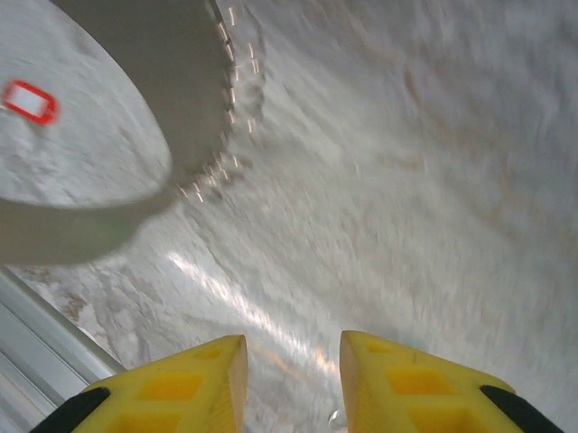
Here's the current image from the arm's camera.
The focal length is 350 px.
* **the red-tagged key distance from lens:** 10.1 in.
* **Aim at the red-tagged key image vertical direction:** Up.
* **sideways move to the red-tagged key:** 7.6 in left.
